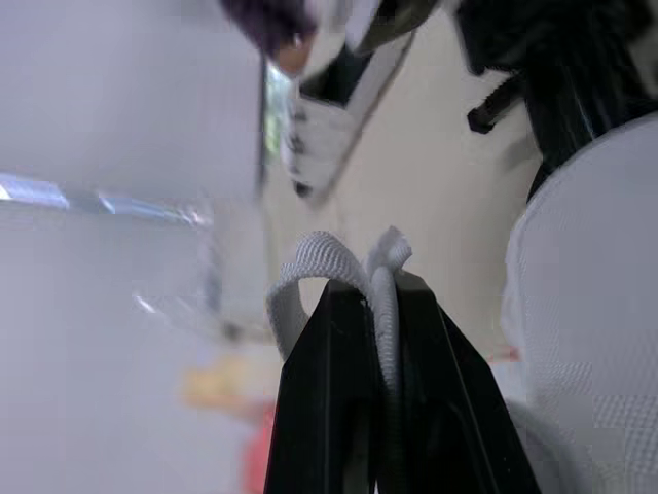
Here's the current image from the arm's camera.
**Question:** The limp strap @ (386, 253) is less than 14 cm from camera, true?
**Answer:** Yes

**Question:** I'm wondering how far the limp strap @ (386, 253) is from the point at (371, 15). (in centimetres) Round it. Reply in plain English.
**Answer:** The estimated distance from the limp strap @ (386, 253) to the point at (371, 15) is 10 cm.

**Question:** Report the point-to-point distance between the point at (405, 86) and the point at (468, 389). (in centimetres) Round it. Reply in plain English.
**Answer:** The point at (405, 86) and the point at (468, 389) sit about 32 cm from each other.

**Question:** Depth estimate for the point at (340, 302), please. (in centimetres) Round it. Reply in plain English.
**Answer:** The point at (340, 302) lies at roughly 7 cm from the camera.

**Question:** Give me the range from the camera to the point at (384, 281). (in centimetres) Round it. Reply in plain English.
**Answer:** The camera is separated from the point at (384, 281) by 8 cm.

